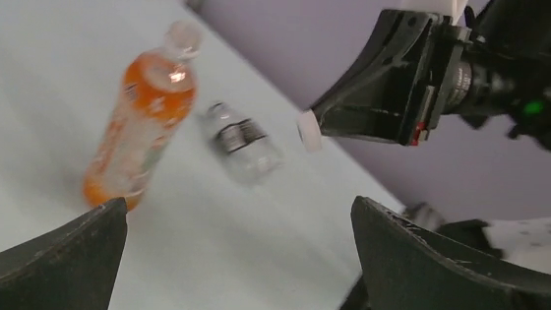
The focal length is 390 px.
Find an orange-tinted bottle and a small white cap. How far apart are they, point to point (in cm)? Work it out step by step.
Orange-tinted bottle: at (157, 91), depth ≈ 31.0 cm
Small white cap: at (309, 128), depth ≈ 28.5 cm
Offset across the image ≈ 12.2 cm
Depth offset = 31.0 - 28.5 = 2.5 cm
Total distance = √(offset across the image² + depth offset²) = √(12.2² + 2.5²) = 12.5 cm
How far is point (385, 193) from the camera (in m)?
0.756
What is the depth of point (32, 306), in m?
0.083
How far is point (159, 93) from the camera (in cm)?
31.1
